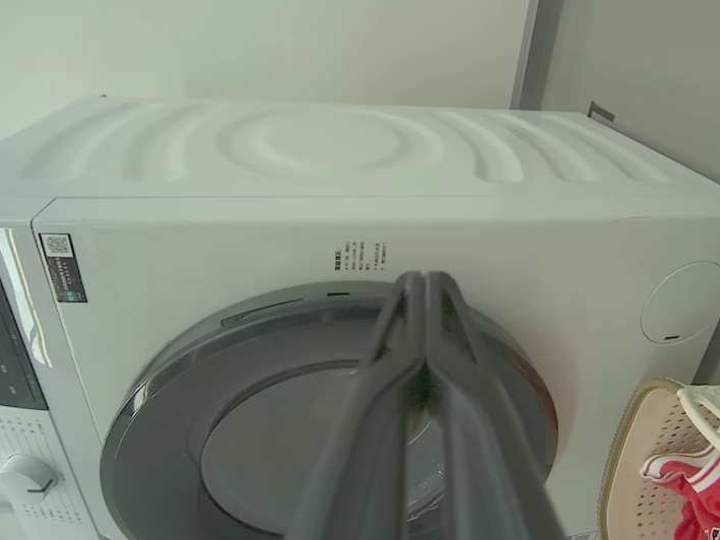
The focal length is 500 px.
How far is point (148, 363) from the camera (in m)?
0.456
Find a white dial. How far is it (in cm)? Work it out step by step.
Pixel: (25, 477)
Opposite edges: (4, 463), (46, 495)
Size in the image = √((46 - 4)² + (495 - 463)²) = 53 px
Real size ≈ 5.2 cm
Distance from the camera = focal length × real size / size in the image = 500 × 5.2 / 53 = 49.1 cm
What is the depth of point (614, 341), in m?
0.514
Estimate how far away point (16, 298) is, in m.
0.410
